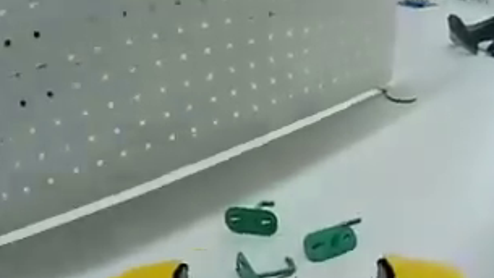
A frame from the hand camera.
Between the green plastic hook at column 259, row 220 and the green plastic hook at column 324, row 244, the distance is 2 in.
